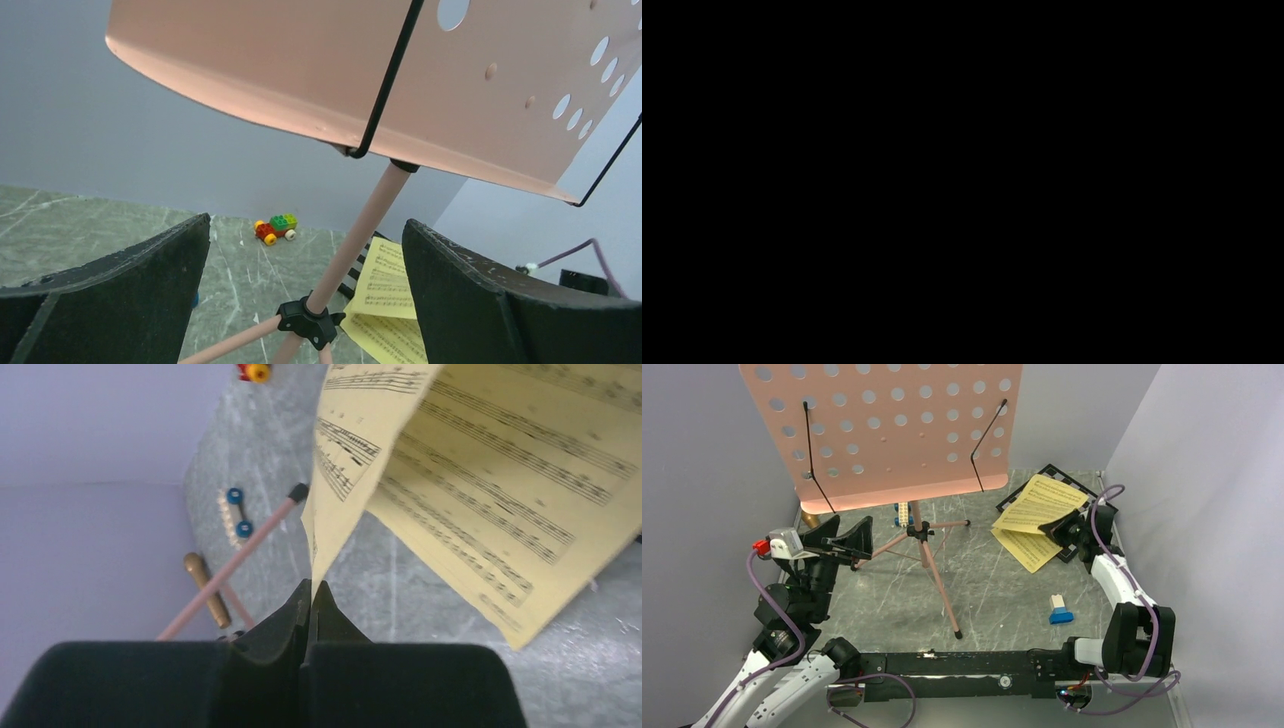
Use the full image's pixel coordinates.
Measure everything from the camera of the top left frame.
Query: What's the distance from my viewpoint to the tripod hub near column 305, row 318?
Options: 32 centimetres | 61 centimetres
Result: 32 centimetres
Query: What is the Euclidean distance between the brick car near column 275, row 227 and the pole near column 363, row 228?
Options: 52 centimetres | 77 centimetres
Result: 52 centimetres
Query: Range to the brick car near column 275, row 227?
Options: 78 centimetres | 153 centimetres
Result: 78 centimetres
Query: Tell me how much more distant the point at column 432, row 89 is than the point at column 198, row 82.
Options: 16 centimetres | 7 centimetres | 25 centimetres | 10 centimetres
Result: 7 centimetres
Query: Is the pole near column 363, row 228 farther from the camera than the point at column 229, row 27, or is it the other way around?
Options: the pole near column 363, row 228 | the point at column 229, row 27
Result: the pole near column 363, row 228
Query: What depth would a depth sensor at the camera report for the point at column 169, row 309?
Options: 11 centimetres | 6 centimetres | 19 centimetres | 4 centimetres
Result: 11 centimetres
